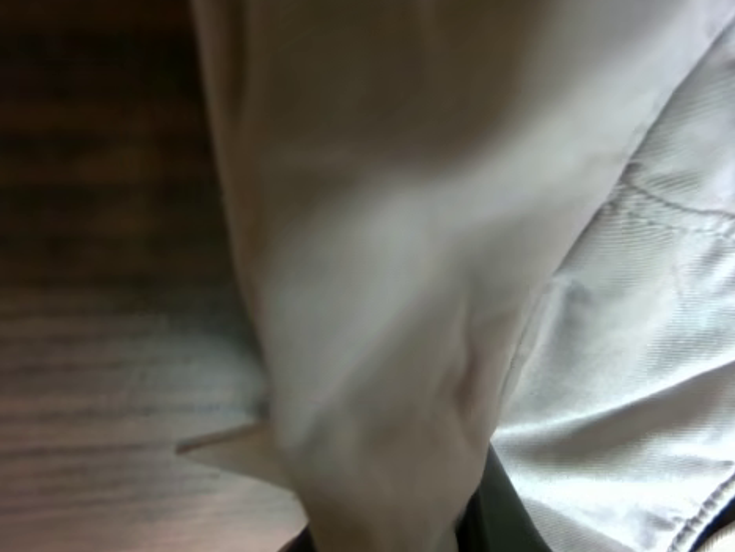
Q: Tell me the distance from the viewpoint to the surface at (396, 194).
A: 6.9 cm
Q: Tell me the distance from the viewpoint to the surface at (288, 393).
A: 8.5 cm
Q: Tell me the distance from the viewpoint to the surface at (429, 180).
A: 6.9 cm
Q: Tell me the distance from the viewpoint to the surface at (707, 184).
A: 8.0 cm
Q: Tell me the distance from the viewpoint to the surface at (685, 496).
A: 13.1 cm
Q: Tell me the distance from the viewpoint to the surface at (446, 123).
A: 6.4 cm
